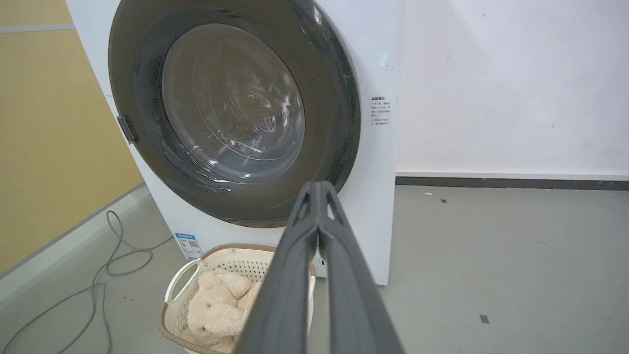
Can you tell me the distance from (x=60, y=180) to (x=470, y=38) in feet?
4.879

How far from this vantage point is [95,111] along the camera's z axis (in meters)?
0.947

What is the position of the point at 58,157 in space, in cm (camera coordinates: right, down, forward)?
(-93.7, -6.9, 84.2)

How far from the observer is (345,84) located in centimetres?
33.4

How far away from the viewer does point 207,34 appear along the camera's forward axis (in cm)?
39.7

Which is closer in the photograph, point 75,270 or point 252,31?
point 252,31

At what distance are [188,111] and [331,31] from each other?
360 millimetres

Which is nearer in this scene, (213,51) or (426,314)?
(213,51)

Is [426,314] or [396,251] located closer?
[426,314]

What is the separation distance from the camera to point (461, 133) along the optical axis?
848 millimetres

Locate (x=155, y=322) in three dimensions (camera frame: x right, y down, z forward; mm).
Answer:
(-415, 387, 616)

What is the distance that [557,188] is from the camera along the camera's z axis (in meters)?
0.869

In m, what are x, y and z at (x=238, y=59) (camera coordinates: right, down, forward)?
(-0.133, -0.208, 0.424)

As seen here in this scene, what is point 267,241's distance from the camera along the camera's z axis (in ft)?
2.005

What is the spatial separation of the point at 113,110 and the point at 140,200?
835 millimetres

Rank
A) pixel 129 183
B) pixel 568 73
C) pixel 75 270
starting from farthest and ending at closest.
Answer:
pixel 129 183
pixel 75 270
pixel 568 73

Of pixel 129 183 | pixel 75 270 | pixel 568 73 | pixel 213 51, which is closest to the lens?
pixel 213 51

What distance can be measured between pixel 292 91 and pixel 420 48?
56.0cm

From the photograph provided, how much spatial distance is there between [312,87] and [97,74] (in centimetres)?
47.1

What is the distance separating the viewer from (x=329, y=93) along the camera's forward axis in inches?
13.99

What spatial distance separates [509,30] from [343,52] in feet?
2.258

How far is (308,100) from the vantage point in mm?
383

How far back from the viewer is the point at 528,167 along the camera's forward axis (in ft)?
2.791
